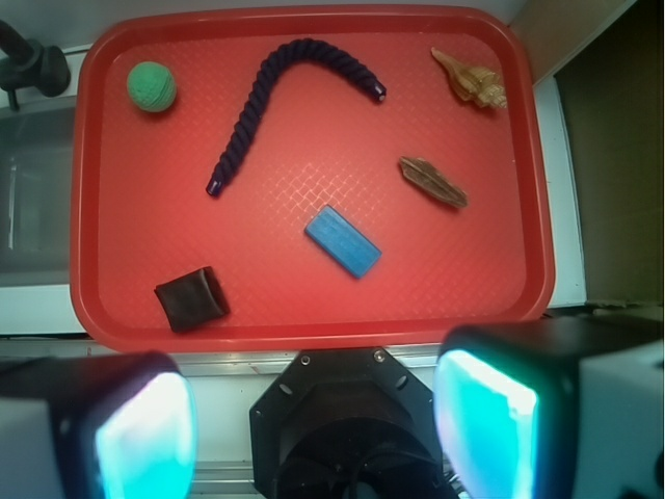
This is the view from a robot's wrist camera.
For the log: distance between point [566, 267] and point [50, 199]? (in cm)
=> 47.3 centimetres.
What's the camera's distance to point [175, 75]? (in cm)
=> 29.9 centimetres.
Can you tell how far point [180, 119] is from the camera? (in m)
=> 0.296 metres.
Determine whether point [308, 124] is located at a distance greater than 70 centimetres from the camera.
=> No.
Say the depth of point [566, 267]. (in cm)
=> 30.3 centimetres.
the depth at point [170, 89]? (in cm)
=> 28.4 centimetres.
